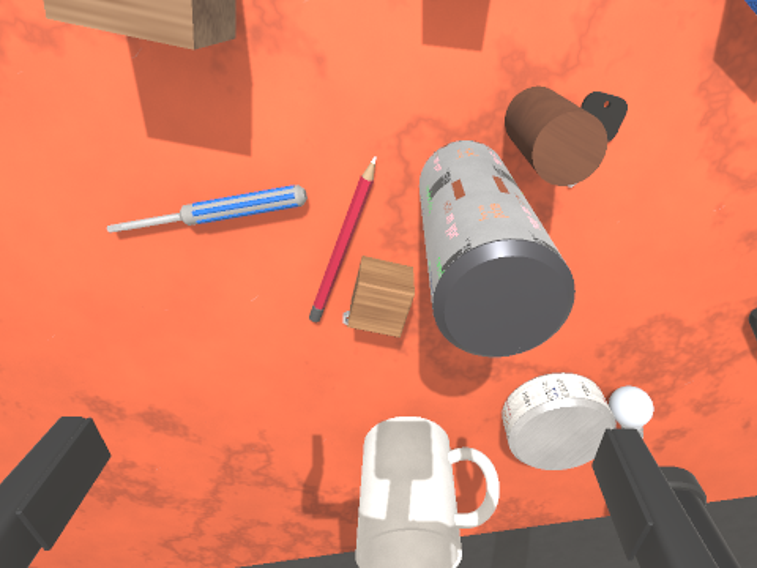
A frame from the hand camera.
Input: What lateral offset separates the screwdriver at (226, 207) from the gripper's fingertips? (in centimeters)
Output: left: 9.8
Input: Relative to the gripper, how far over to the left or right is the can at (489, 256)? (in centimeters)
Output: right: 3.9
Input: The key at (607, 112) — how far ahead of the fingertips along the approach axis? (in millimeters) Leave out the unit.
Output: 206
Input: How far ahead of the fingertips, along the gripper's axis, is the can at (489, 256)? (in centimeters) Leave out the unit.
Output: 7.4
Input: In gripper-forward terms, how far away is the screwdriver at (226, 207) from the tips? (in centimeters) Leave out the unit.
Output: 19.0
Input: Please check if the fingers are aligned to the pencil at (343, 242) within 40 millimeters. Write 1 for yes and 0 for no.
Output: 0
